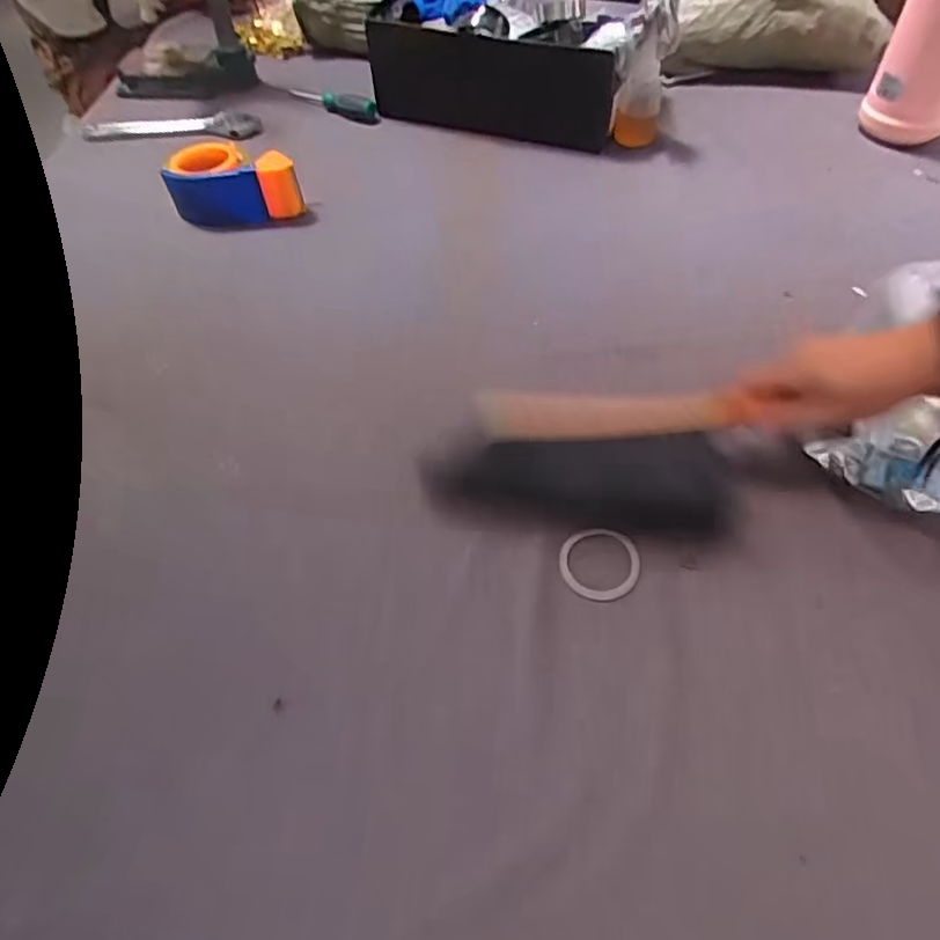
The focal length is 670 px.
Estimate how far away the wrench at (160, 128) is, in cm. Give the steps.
Edge pixels: (82, 125), (262, 124)
Real size parallel to the image plane ≈ 26.6 cm
Size in pixels = √((262 − 82)² + (125 − 124)²) = 180 px
Depth = focal length × real size / size in pixels = 670 × 26.6 / 180 = 99.0 cm
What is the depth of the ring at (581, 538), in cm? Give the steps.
Edge pixels: (558, 566), (641, 566)
Real size parallel to the image plane ≈ 5.9 cm
Size in pixels = 641 − 558 = 83 px
Depth = focal length × real size / size in pixels = 670 × 5.9 / 83 = 47.6 cm
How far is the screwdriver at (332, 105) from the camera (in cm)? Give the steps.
Edge pixels: (288, 92), (379, 114)
Real size parallel to the image plane ≈ 14.3 cm
Size in pixels = √((379 − 288)² + (114 − 92)²) = 94 px
Depth = focal length × real size / size in pixels = 670 × 14.3 / 94 = 101.9 cm
